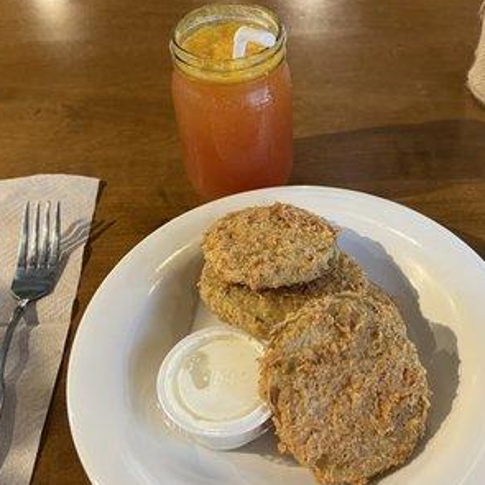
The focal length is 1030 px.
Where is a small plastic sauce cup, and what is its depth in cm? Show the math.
Pixel: (214, 388)
Edges: (199, 331), (229, 448)
Size in the image = sqrt((229 - 199)^2 + (448 - 331)^2) = 121 px
Real size: about 6.1 cm
Depth = focal length * real size / size in the image = 1030 * 6.1 / 121 = 51.9 cm
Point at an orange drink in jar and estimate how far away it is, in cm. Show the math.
Pixel: (232, 99)
Edges: (224, 5), (240, 189)
Size in the image = sqrt((240 - 224)^2 + (189 - 5)^2) = 185 px
Real size: about 10.9 cm
Depth = focal length * real size / size in the image = 1030 * 10.9 / 185 = 60.7 cm
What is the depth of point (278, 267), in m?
0.531
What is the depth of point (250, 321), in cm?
53.7
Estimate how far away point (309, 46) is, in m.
0.748
